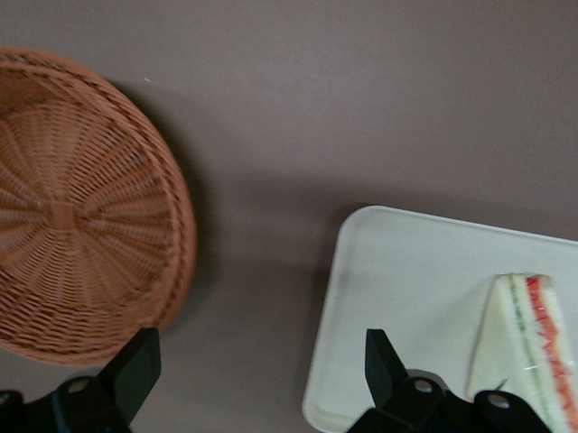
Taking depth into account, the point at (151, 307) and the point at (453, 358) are 0.314 metres apart.
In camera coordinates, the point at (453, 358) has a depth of 0.365 metres.
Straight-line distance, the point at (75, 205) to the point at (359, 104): 0.293 metres.
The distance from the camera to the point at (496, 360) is 0.336 metres.
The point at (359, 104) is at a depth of 0.314 metres.
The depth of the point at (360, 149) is 0.323 metres.
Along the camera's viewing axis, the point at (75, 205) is 0.347 metres out.
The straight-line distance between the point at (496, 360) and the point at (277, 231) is 0.245 metres.
